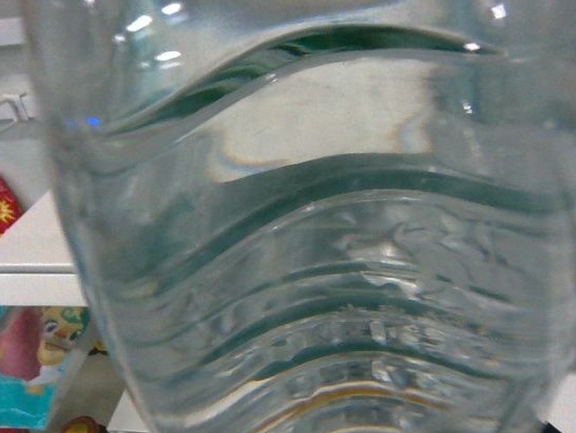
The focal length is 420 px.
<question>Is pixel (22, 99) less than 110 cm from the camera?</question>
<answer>yes</answer>
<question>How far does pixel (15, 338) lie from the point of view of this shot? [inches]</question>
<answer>About 21.4 in.</answer>
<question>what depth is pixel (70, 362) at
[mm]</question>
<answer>Its depth is about 541 mm.</answer>
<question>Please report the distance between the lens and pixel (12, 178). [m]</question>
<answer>Maybe 0.736 m.</answer>
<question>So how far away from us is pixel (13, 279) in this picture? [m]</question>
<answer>It's 0.347 m away.</answer>
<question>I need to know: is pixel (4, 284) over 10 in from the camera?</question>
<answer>yes</answer>
